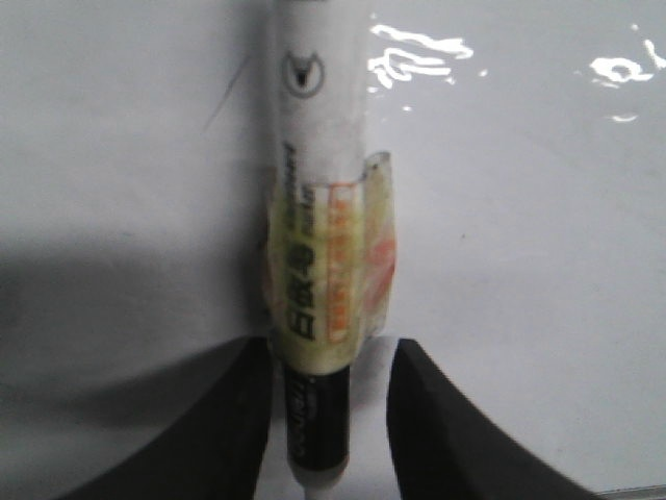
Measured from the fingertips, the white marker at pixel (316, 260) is 4cm away.
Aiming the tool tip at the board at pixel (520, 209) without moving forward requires 5cm to the right and 3cm up.
